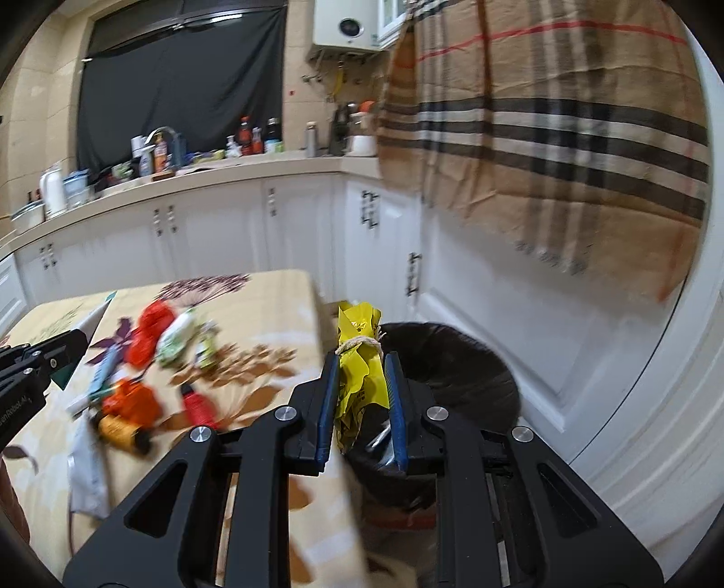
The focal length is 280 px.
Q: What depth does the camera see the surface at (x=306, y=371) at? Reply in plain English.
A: Looking through the camera, the surface at (x=306, y=371) is about 25.1 cm away.
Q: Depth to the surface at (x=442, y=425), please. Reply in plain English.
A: Judging by eye, the surface at (x=442, y=425) is 7.1 cm from the camera.
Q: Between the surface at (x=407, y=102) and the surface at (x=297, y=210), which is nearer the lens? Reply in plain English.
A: The nearer to the camera, of the surface at (x=297, y=210) and the surface at (x=407, y=102), is the surface at (x=407, y=102).
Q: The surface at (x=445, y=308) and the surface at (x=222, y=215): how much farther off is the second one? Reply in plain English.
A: From the camera, the surface at (x=222, y=215) is more distant than the surface at (x=445, y=308) by 39.5 cm.
